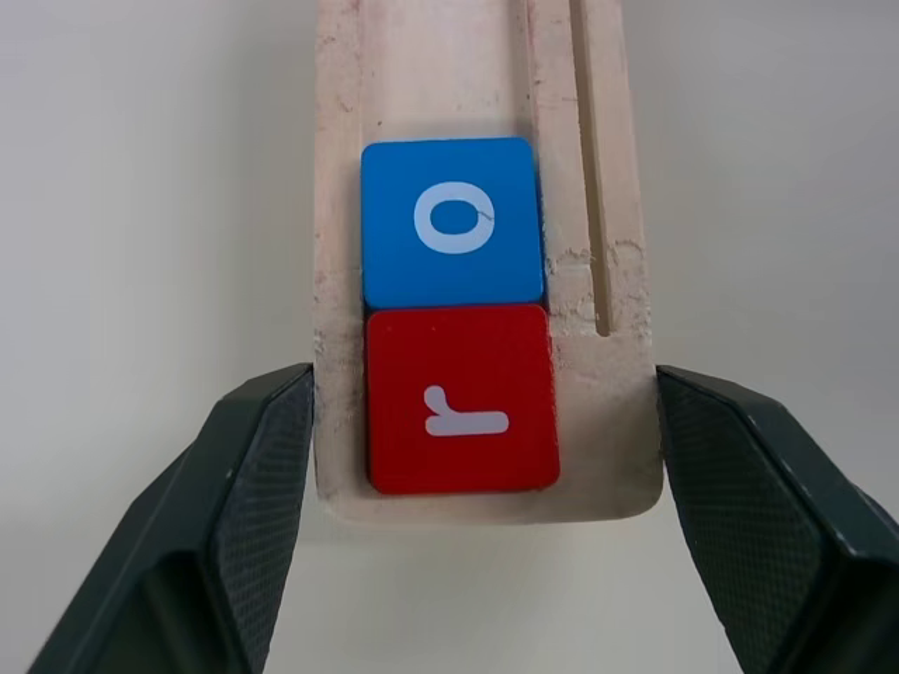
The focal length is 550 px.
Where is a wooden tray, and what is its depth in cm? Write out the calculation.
Pixel: (565, 239)
Edges: (315, 261), (644, 261)
Size in the image = 644 − 315 = 329 px
Real size ≈ 6.1 cm
Distance = focal length × real size / size in the image = 550 × 6.1 / 329 = 10.2 cm
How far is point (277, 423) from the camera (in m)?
0.079
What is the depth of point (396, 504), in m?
0.093
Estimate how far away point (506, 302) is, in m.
0.093
